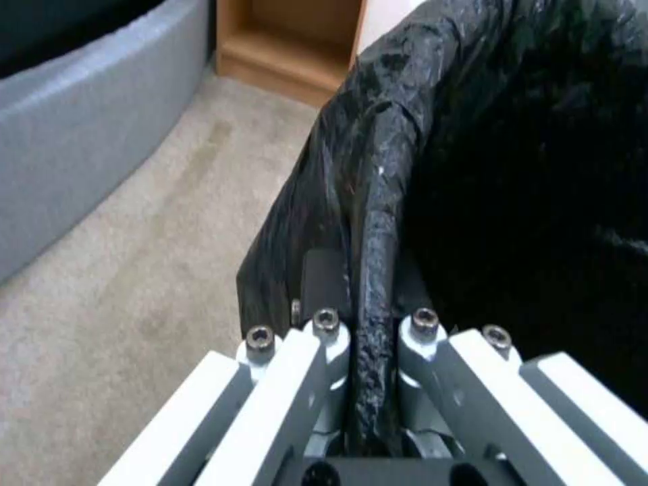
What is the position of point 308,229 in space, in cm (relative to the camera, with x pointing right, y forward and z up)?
(-0.6, 13.2, 0.4)

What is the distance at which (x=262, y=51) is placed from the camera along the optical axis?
3.257 ft

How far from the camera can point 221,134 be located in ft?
2.652

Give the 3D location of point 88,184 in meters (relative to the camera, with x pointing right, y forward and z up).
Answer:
(-0.396, 0.549, 0.073)

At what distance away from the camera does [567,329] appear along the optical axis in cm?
22.2

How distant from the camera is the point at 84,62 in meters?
0.510

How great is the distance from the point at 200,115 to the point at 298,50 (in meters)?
0.385

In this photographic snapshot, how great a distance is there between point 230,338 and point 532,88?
1.453ft

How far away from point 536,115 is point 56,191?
24.08 inches

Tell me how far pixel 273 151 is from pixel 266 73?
0.260m

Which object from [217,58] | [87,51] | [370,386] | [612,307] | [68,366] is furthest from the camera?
[217,58]

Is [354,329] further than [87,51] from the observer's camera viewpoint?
No

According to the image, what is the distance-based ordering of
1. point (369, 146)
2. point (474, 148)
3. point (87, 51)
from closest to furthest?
1. point (369, 146)
2. point (474, 148)
3. point (87, 51)

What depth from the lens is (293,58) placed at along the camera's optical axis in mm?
1010

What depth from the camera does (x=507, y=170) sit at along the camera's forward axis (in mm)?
193

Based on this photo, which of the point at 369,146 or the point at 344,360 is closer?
the point at 344,360

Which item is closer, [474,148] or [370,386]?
[370,386]

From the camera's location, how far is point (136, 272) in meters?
0.524

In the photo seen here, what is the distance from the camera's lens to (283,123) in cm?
90.3

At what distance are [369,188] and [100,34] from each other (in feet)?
2.131

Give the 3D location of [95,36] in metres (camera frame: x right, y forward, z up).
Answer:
(-0.383, 0.546, 0.258)

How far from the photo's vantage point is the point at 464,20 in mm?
127

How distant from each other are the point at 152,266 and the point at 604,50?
57.2 centimetres
